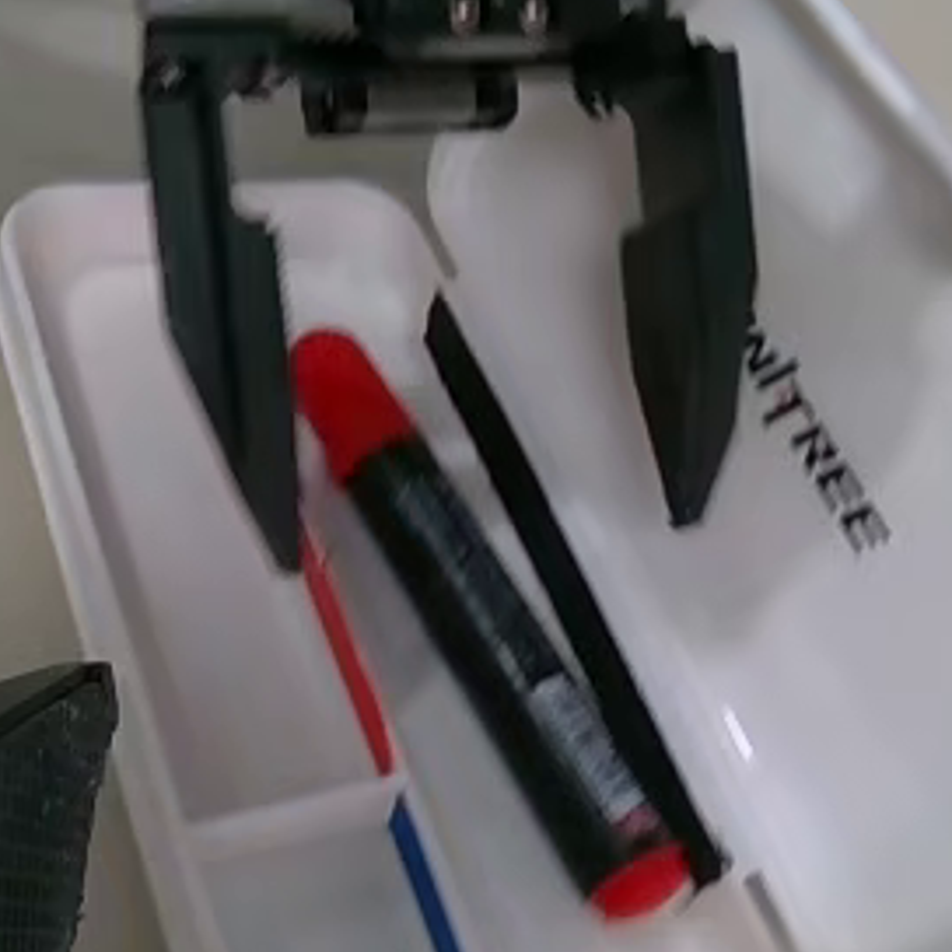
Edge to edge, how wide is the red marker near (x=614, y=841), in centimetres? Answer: 1.6 centimetres
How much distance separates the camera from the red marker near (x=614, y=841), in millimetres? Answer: 221 millimetres
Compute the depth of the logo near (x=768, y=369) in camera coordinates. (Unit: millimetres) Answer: 232 millimetres
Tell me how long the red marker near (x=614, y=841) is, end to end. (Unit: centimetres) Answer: 12.5 centimetres
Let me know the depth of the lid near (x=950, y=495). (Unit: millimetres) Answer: 207 millimetres
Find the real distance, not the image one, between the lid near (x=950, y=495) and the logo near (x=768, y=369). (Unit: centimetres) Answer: 4.0 centimetres
